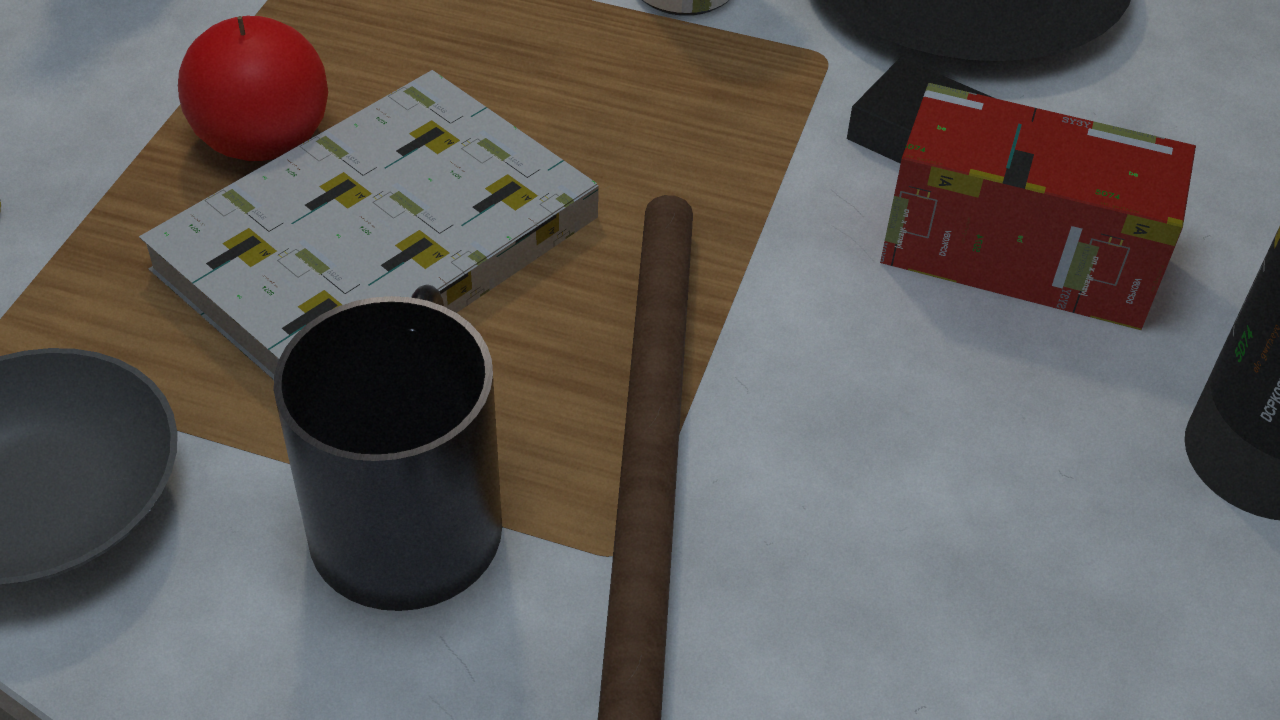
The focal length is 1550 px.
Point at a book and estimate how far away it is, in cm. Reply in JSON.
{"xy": [372, 218], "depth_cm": 78.1}
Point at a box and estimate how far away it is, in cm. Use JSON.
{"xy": [1038, 205], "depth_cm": 74.3}
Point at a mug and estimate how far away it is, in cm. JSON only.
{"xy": [389, 404], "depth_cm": 68.1}
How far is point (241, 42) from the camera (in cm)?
79.5
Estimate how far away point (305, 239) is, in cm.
76.9
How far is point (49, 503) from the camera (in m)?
0.683
